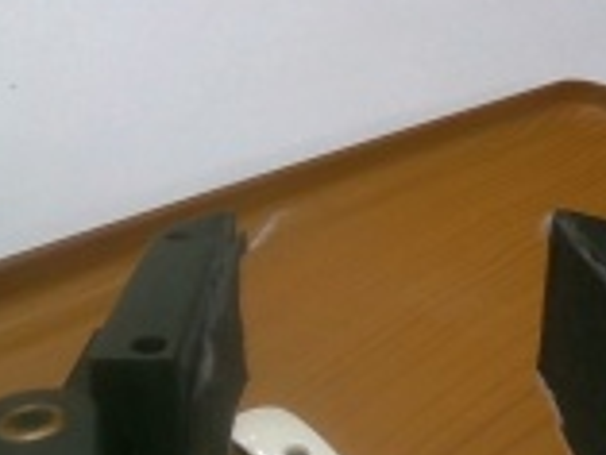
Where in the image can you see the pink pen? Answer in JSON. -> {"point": null}
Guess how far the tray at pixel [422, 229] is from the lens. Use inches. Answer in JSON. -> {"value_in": 11}
